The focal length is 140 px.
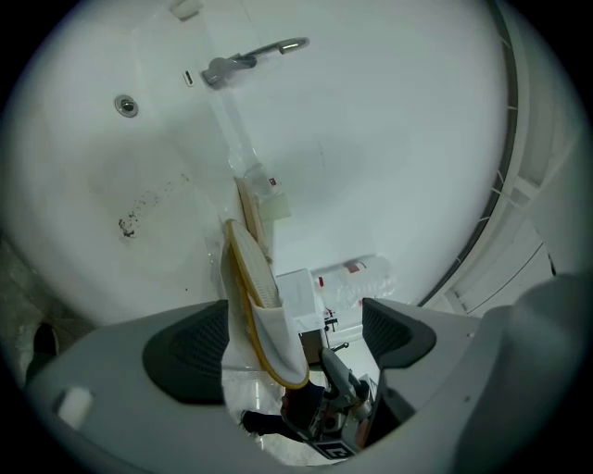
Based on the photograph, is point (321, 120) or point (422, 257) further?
point (422, 257)

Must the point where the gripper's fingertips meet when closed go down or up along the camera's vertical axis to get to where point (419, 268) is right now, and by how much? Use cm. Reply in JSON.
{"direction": "down", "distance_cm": 23.0}

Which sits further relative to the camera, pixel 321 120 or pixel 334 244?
pixel 334 244

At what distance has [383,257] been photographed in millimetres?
755

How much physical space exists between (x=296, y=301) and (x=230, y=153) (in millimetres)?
689

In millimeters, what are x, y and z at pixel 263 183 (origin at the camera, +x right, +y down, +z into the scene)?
(-98, -155, 396)

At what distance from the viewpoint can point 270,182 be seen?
1.288ft

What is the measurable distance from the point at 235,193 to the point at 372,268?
2.420 ft

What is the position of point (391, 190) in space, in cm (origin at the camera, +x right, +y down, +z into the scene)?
(41.7, -20.1, 53.2)

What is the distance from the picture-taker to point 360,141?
0.40m

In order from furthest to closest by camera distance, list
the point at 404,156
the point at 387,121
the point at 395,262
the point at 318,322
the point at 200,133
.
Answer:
the point at 395,262 → the point at 318,322 → the point at 404,156 → the point at 387,121 → the point at 200,133

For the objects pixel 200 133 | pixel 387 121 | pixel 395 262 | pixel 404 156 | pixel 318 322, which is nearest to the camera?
pixel 200 133

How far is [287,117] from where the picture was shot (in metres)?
0.35

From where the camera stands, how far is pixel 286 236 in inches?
24.97

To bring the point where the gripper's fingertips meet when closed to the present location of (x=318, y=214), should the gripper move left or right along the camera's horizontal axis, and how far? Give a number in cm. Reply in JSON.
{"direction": "right", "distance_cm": 8.3}

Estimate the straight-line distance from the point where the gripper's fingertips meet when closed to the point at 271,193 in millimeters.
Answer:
358

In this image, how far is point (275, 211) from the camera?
0.44 m

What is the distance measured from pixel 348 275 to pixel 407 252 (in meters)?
0.50

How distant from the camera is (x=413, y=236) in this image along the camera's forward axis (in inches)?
28.56

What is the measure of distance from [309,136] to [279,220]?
0.34 meters

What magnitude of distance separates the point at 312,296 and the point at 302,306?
72 mm

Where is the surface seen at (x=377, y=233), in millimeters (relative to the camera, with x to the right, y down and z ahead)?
(427, -11, 679)

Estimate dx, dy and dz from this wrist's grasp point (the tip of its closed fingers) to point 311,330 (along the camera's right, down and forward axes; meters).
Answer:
(0.086, 0.532, 0.659)

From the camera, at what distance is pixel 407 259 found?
0.87m

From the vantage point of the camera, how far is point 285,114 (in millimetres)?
340

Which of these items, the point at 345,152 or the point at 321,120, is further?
the point at 345,152

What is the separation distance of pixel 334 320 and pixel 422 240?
4.096 ft
